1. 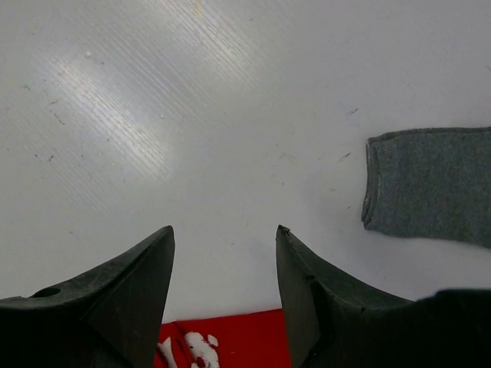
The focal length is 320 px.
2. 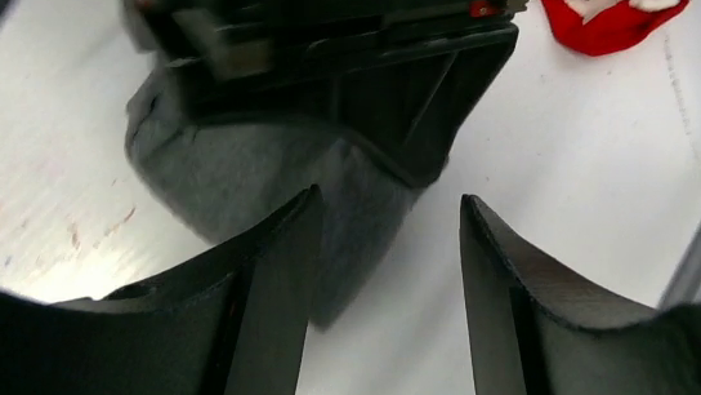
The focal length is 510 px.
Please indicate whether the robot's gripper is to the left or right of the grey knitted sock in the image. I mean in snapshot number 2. right
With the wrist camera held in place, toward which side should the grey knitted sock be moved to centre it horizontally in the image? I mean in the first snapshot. left
